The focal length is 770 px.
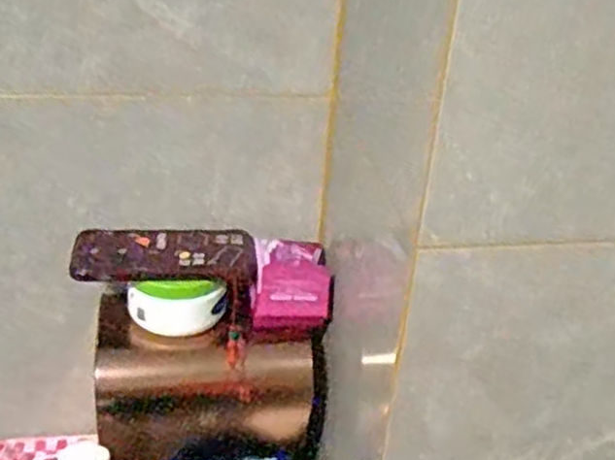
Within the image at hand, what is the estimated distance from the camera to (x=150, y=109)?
27.43 inches

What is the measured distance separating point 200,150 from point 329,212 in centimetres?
13.9

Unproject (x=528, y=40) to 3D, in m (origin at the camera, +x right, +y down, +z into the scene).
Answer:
(0.124, -0.107, 0.435)

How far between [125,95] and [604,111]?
1.332 ft

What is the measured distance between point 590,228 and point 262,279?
1.009ft

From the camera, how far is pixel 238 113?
717 mm

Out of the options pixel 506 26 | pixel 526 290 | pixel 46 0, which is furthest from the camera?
pixel 46 0

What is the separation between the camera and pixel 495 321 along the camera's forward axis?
0.526 meters

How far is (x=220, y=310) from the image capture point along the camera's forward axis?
72.5 cm

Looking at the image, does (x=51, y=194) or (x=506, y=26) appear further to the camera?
(x=51, y=194)

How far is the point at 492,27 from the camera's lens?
1.398 feet

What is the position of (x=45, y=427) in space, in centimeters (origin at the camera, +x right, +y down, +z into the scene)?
(-28.8, 21.7, 84.8)

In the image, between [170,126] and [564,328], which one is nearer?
[564,328]

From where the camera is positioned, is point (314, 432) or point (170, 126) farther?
point (314, 432)

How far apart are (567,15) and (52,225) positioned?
0.503 meters

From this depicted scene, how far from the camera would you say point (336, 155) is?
740 mm

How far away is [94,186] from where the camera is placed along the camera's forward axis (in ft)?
2.365

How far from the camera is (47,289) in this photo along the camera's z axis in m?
0.765

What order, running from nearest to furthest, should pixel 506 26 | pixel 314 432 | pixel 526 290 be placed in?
pixel 506 26 → pixel 526 290 → pixel 314 432

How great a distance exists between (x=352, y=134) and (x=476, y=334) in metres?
0.266

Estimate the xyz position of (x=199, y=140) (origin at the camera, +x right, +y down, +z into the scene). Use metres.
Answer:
(-0.100, -0.083, 0.721)

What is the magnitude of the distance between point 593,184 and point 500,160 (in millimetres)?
70

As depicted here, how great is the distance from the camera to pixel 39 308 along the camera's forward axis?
30.57 inches
